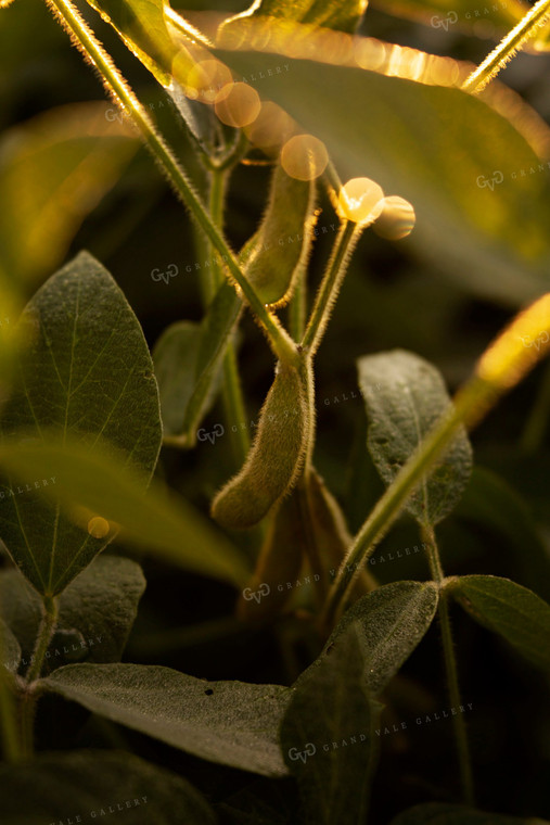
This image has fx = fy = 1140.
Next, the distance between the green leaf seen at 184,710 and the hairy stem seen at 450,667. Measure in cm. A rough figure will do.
8 cm
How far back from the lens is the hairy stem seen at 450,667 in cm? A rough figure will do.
33 cm
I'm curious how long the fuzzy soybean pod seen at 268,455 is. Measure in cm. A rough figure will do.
5 cm
